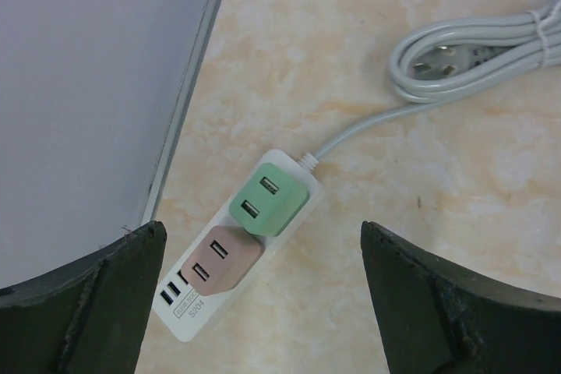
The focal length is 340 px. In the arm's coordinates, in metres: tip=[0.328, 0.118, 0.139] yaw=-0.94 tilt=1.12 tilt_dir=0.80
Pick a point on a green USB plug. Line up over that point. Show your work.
Green USB plug: at (266, 204)
Where the gripper would land: (313, 243)
Error right in the image ≈ -0.011 m
Error up in the image ≈ 0.018 m
Image right, in the arm's axes = (cos(yaw), sin(yaw)) = (cos(-0.94), sin(-0.94)) = (0.590, -0.808)
Image up, in the arm's axes = (-sin(yaw), cos(yaw)) = (0.808, 0.590)
Move = error right × image right + error up × image up = -0.011 × (0.590, -0.808) + 0.018 × (0.808, 0.590) = (0.008, 0.020) m
Goal = tip + move = (0.328, 0.118) + (0.008, 0.020) = (0.336, 0.138) m
Length of the move = √(0.008² + 0.020²) = 0.022 m
Lined up before moving (within 0.02 m)? 0.022 ≥ 0.02, so no
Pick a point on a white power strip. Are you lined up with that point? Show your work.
White power strip: at (195, 311)
Where the gripper would land: (313, 243)
Error right in the image ≈ -0.085 m
Error up in the image ≈ -0.050 m
Image right, in the arm's axes = (cos(yaw), sin(yaw)) = (cos(-0.94), sin(-0.94)) = (0.590, -0.808)
Image up, in the arm's axes = (-sin(yaw), cos(yaw)) = (0.808, 0.590)
Move = error right × image right + error up × image up = -0.085 × (0.590, -0.808) + (-0.050) × (0.808, 0.590) = (-0.091, 0.039) m
Goal = tip + move = (0.328, 0.118) + (-0.091, 0.039) = (0.237, 0.157) m
Length of the move = √((-0.091)² + 0.039²) = 0.099 m
Lined up (within 0.02 m)? 0.099 ≥ 0.02, so no
